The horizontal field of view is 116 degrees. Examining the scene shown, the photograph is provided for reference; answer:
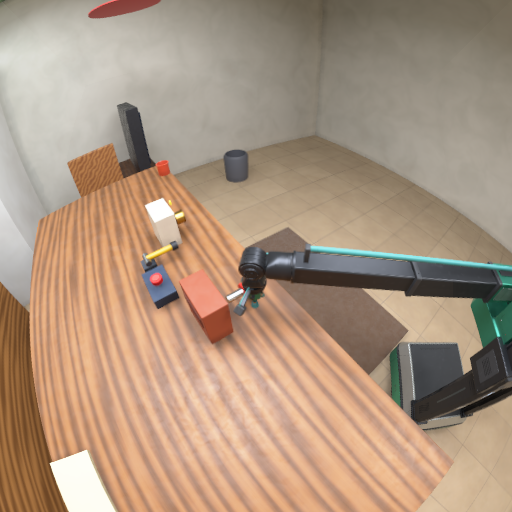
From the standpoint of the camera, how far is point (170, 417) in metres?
0.570

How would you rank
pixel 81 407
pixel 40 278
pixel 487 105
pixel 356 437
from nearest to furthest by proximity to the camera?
pixel 356 437
pixel 81 407
pixel 40 278
pixel 487 105

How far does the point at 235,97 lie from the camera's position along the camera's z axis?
2977 millimetres

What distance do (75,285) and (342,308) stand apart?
5.381ft

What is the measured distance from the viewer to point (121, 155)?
8.498 ft

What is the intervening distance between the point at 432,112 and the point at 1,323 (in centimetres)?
468.4

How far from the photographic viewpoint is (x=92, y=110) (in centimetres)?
203.8

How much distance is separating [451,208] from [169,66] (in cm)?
399.8

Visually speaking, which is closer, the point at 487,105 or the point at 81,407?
the point at 81,407

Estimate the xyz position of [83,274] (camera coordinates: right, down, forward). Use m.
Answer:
(-0.764, 0.082, 0.935)

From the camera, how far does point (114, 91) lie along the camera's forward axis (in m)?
2.058

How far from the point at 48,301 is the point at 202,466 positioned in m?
0.909

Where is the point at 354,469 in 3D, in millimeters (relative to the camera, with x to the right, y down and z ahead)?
(256, 555, 453)

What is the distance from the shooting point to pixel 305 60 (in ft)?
10.186

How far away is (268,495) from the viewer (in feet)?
1.387

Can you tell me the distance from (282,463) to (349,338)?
1194 millimetres

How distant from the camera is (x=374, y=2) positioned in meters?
1.895

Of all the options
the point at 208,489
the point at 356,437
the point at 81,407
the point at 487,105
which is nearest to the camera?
the point at 208,489

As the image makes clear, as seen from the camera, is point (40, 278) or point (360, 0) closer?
point (40, 278)

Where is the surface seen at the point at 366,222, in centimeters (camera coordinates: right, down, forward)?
(113.8, -34.5, 241.2)

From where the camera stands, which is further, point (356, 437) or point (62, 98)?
point (62, 98)

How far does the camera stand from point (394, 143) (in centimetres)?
303.6

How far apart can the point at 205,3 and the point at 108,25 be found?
1157mm
